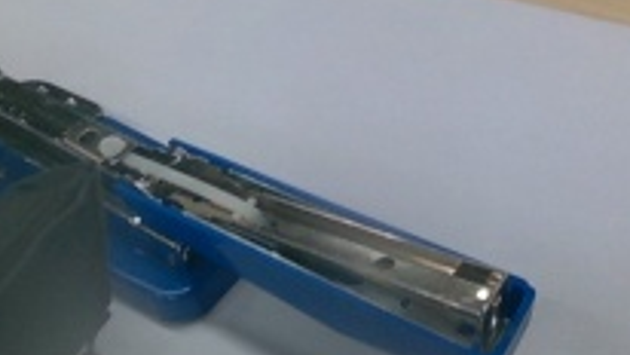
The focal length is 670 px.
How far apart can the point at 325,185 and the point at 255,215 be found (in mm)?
58

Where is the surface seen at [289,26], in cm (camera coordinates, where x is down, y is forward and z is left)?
(-7.1, 30.8, 1.2)

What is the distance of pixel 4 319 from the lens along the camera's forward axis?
69 mm

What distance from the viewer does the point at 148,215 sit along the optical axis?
7.34 inches

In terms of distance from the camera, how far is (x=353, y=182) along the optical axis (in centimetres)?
22.7

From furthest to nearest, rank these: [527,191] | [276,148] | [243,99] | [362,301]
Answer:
1. [243,99]
2. [276,148]
3. [527,191]
4. [362,301]

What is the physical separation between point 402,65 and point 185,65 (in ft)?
0.31

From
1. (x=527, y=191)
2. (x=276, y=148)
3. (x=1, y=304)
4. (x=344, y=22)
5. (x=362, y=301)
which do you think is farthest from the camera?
(x=344, y=22)

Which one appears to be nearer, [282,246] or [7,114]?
[282,246]

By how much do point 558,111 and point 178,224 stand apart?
14.8 centimetres

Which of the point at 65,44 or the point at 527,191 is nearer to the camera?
the point at 527,191

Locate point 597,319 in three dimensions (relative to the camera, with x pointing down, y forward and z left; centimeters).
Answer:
(3.8, 17.9, -7.6)

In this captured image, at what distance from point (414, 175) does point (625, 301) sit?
0.250 feet

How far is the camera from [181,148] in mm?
197

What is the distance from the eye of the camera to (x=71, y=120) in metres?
0.21

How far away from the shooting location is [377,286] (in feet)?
0.49

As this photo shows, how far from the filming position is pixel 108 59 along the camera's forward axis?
0.982 feet

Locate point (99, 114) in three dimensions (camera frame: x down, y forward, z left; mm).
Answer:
(-23, 245, 79)

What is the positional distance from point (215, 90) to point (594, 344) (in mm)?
172

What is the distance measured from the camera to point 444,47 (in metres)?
0.28

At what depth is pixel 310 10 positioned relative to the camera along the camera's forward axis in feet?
1.04

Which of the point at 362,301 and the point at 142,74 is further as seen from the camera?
the point at 142,74
